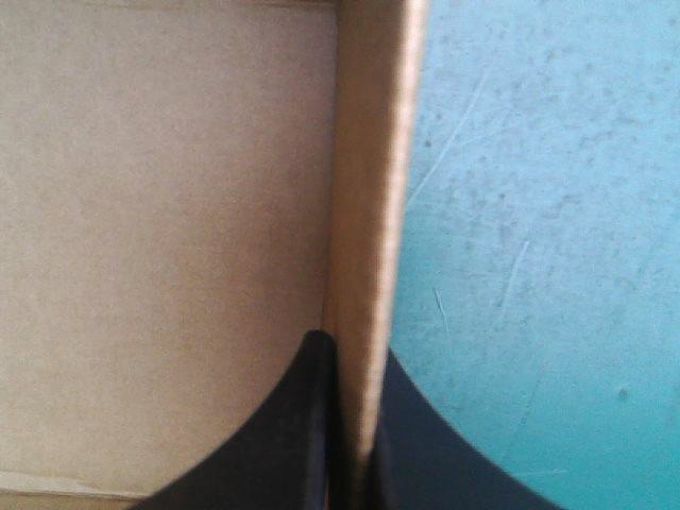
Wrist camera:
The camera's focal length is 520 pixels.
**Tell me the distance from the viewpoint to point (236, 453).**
Approximately 2.8 inches

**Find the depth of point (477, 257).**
Approximately 7.1 inches

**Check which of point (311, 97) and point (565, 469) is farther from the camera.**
Point (565, 469)

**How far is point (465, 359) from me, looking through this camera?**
Approximately 7.3 inches

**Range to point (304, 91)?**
Approximately 6.5 inches

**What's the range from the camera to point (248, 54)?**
Approximately 6.4 inches

